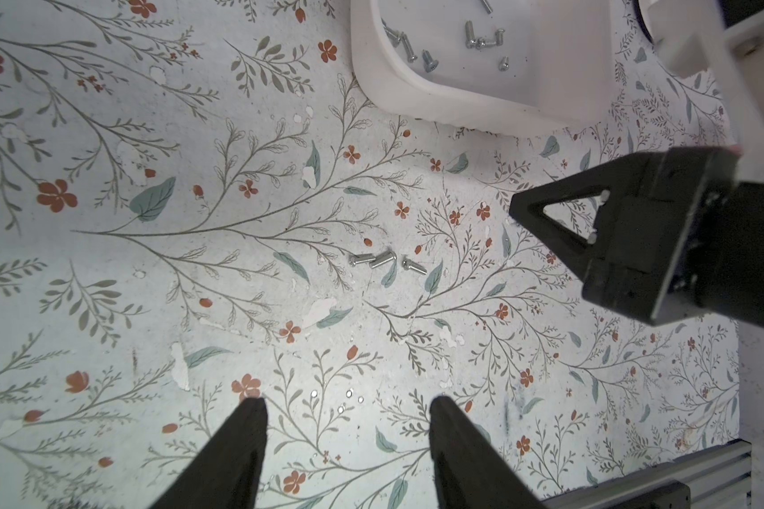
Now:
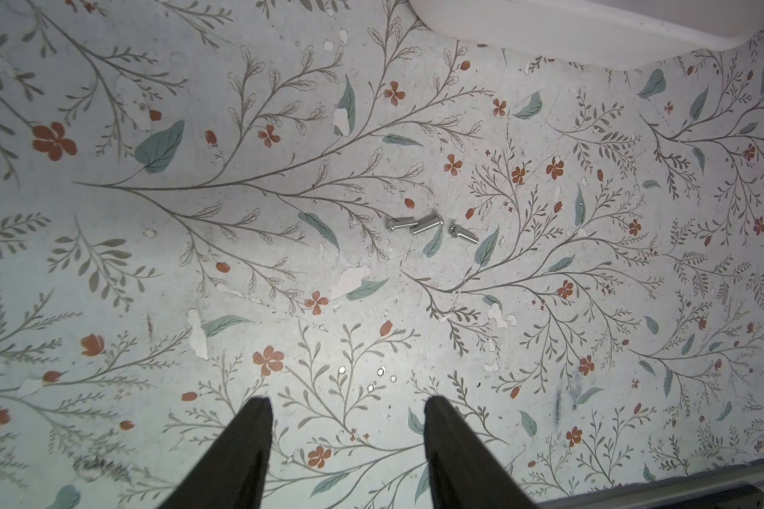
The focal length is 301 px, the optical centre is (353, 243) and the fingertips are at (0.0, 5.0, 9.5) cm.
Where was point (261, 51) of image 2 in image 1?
[242, 122]
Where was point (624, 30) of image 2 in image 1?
[514, 114]
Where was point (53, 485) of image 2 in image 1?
out of view
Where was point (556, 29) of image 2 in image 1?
[468, 112]
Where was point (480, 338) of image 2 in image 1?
[434, 358]
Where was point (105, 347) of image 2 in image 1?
[89, 383]
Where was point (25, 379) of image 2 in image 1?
[5, 420]
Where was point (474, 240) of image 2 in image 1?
[423, 271]
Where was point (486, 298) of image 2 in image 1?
[437, 321]
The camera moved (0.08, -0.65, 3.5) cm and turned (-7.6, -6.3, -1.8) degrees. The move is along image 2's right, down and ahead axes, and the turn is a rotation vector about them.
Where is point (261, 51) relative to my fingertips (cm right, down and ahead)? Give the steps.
Same point in image 1: (242, 122)
Lens distortion: small, but non-square pixels can throw off triangulation
Estimated depth ≈ 17.3 cm
Right of the camera ≈ -5.2 cm
Down from the camera ≈ -10.3 cm
From the fingertips = (right, down, depth) − fingertips = (-5.2, -10.3, 17.3) − (0.0, 5.0, 9.5) = (-5.2, -15.3, 7.8) cm
Between the fingers? no
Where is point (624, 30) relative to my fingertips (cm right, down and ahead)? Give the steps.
Same point in image 1: (514, 114)
Lens distortion: small
Without the rotation = (514, 114) rotated by (7.6, 6.3, 1.8) degrees = (579, 58)
Shift in x = 579 − 624 = -45 px
Pixels from centre = 579 − 353 = 226 px
Depth = (focal length × move right − pixels from centre × move ahead) / shift = (301 × 0.08 − 226 × 3.5) / (-45) = (24.08 − 791) / (-45) = -766.92 / (-45) = 17.0 cm
Right of the camera ≈ 15.5 cm
Down from the camera ≈ -11.3 cm
From the fingertips = (right, down, depth) − fingertips = (15.5, -11.3, 17.0) − (0.0, 5.0, 9.5) = (15.5, -16.3, 7.5) cm
Between the fingers? no
